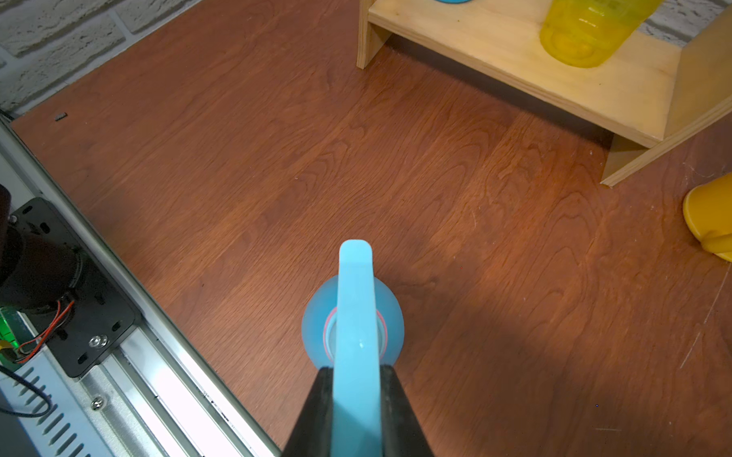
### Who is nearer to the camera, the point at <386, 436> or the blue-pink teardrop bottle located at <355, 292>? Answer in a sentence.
Between the point at <386, 436> and the blue-pink teardrop bottle located at <355, 292>, the one closer to the camera is the point at <386, 436>.

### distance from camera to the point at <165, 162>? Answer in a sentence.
In this image, the depth of the point at <165, 162> is roughly 337 millimeters.

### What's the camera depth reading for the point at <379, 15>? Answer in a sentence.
Relative to the camera, the point at <379, 15> sits at a depth of 333 millimeters.

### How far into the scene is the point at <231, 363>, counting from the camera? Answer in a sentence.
The point at <231, 363> lies at roughly 263 millimeters from the camera.

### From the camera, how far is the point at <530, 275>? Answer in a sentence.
The camera is separated from the point at <530, 275> by 310 millimeters.

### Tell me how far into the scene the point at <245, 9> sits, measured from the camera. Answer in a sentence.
From the lens, the point at <245, 9> is about 445 millimeters away.

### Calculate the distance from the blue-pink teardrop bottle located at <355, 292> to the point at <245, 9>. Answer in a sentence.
The estimated distance from the point at <245, 9> to the blue-pink teardrop bottle located at <355, 292> is 537 millimeters.

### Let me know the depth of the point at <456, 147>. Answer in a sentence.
The point at <456, 147> appears at a camera distance of 366 millimeters.

